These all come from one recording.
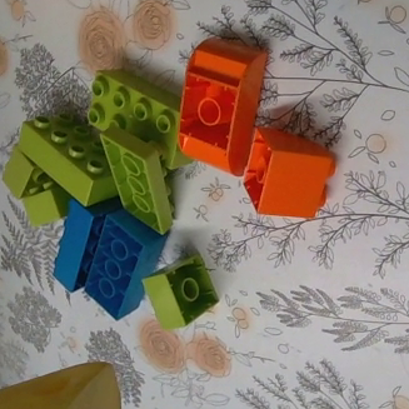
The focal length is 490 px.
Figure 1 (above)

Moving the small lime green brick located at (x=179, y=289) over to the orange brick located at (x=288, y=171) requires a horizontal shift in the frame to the right.
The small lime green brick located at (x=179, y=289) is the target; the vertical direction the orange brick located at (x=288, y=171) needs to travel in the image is down.
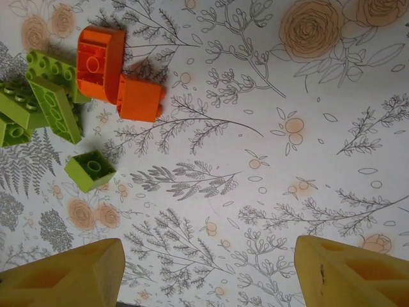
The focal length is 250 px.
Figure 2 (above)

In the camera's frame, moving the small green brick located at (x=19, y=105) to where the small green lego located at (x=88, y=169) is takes 7.0 centimeters right, 6.1 centimeters down and 0.6 centimeters back.
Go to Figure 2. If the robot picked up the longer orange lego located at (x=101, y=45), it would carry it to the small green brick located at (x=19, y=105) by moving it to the left in the frame.
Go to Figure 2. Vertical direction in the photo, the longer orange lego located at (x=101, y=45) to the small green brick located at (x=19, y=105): down.
